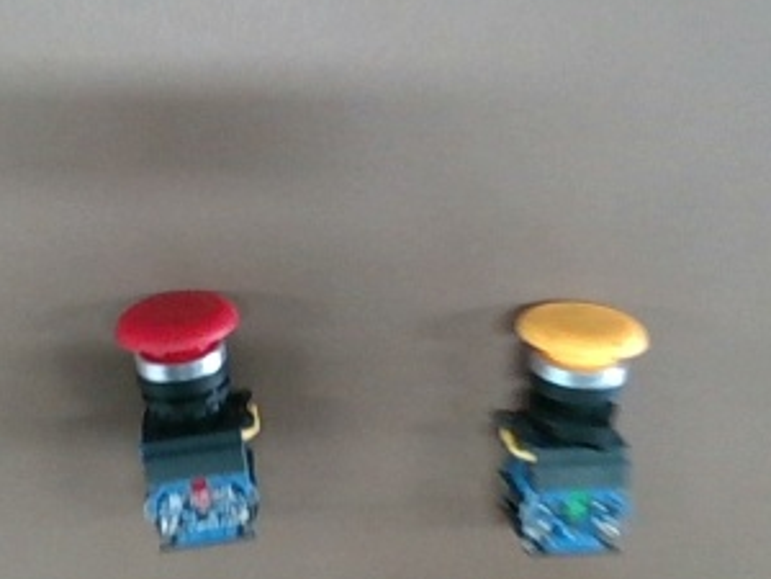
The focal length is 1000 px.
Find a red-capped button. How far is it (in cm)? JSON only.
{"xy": [176, 325], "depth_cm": 30.9}
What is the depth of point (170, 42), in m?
0.309
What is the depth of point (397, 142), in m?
0.321
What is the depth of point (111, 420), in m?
0.341
